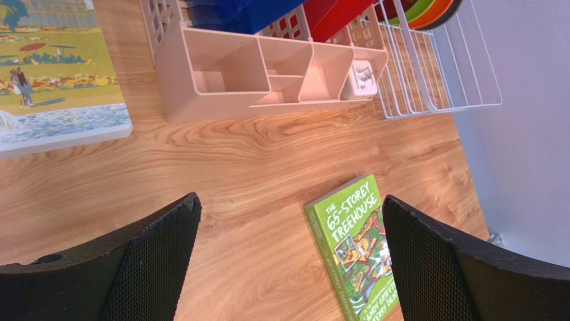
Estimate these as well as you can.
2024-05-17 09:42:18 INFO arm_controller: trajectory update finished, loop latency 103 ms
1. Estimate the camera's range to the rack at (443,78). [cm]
I'd say 78.7 cm.
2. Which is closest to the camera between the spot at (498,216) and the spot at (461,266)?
Looks like the spot at (461,266).
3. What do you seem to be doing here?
I seem to be reaching toward a green book on the wooden surface, perhaps to pick it up or move it.
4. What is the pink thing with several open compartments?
It is a desk organizer.
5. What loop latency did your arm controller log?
The logged loop latency was 103 ms.
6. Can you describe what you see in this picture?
Two dark gripper fingers reach over a wooden surface holding a green book, another book with a painted cover, a pink compartment organizer and a white wire rack.
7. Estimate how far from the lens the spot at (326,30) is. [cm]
Approximately 38.3 cm.
